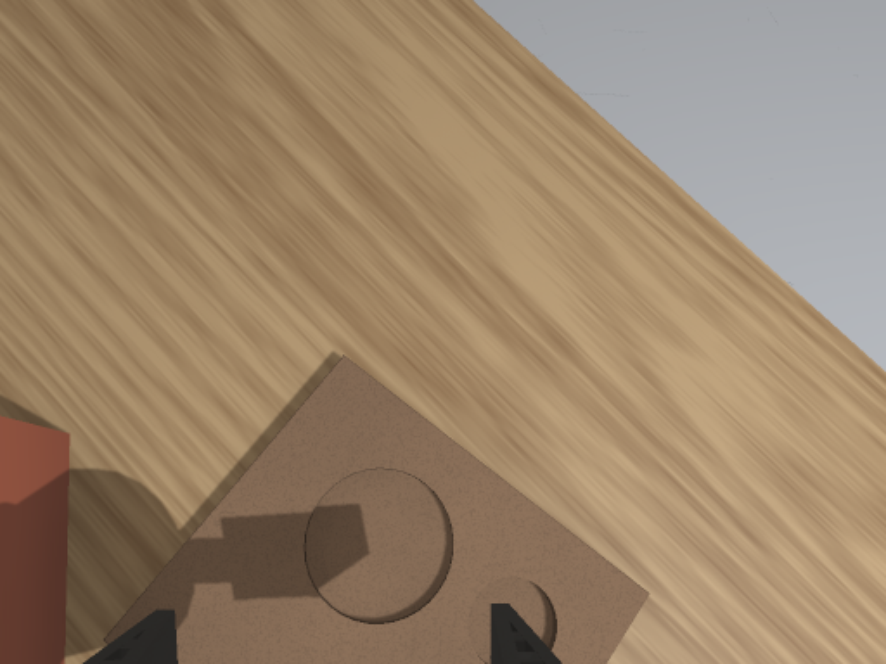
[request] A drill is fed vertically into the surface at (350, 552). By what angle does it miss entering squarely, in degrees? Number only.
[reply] 0
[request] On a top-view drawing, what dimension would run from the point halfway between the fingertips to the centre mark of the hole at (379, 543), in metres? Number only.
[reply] 0.020
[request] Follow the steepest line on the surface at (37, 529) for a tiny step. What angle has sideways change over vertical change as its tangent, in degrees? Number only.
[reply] 0
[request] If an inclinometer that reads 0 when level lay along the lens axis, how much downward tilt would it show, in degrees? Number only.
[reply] 74
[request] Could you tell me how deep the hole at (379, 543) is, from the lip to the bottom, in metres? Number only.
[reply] 0.005
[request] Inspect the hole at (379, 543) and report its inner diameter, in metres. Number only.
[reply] 0.050
